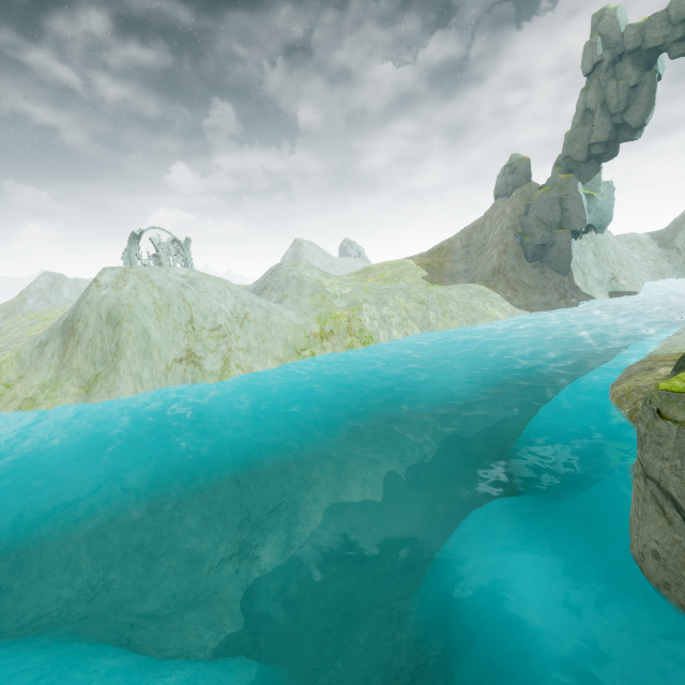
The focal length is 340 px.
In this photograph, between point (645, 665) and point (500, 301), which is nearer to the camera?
point (645, 665)

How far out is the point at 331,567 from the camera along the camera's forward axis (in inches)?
638

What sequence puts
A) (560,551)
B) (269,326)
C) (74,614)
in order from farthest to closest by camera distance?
(269,326) > (74,614) > (560,551)

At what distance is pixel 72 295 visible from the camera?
6369 cm

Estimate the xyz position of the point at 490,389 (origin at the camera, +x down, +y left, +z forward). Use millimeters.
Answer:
(3936, -12531, 28953)

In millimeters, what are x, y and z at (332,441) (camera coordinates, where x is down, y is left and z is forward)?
(6581, 676, 22766)

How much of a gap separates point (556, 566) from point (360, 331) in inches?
908

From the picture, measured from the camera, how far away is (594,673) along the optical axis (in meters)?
6.57

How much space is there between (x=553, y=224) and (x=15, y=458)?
51680 millimetres

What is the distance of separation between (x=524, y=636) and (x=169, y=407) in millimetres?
23417

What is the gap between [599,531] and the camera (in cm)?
947

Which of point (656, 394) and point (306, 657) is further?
point (306, 657)

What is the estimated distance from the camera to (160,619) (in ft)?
45.6

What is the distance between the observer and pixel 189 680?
29.0ft

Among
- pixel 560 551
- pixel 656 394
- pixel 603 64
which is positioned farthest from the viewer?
pixel 603 64

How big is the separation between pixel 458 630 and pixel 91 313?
2800 cm

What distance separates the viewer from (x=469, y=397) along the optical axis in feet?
89.4

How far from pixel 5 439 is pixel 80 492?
24.7ft

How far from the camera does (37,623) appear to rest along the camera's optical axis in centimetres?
1454

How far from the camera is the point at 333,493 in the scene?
65.1 ft

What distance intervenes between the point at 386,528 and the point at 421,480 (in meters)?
5.23

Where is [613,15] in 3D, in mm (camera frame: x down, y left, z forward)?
(-34070, -28271, 35688)

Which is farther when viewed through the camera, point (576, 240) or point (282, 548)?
point (576, 240)
